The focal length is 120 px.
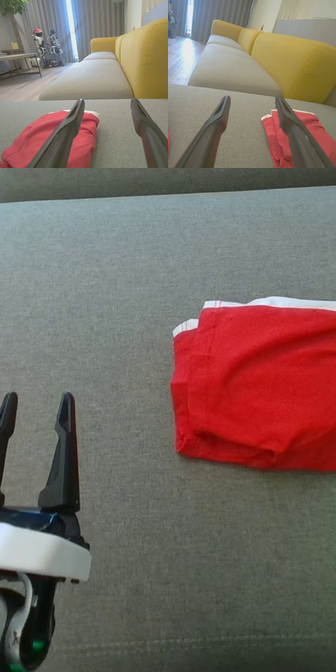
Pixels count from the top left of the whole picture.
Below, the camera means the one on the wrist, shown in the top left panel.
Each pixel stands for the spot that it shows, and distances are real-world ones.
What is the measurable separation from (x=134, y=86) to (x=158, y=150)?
631mm

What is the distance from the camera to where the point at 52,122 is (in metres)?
0.252

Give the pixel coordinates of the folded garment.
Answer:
(38, 135)

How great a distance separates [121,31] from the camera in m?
3.364

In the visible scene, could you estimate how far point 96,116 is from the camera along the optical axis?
269 millimetres

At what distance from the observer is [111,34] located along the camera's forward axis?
3.456 metres

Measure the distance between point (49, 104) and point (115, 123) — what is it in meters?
0.279

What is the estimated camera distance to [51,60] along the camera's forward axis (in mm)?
3487

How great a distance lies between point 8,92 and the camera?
6.009ft

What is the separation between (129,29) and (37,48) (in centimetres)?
259.5

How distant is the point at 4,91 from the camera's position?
188.8 centimetres

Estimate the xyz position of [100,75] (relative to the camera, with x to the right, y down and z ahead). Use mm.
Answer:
(116, -58, 810)

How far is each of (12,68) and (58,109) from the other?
116.19 inches

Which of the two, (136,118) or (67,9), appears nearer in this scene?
(136,118)

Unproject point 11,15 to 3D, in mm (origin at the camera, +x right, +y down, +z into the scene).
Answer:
(-1746, -1655, 3204)

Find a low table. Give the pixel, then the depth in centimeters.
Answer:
[12,58], 208.1 centimeters

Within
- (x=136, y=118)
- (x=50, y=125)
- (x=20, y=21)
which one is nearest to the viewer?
(x=136, y=118)

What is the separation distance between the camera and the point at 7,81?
246.2cm

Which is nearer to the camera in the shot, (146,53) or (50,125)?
(50,125)
